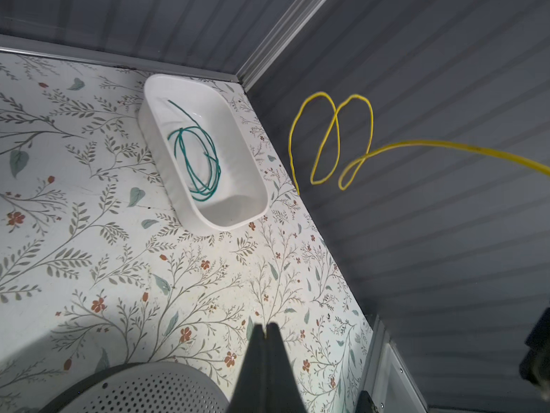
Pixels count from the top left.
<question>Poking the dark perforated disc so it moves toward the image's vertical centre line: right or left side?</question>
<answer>left</answer>
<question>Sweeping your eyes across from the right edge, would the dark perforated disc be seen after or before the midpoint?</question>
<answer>after</answer>
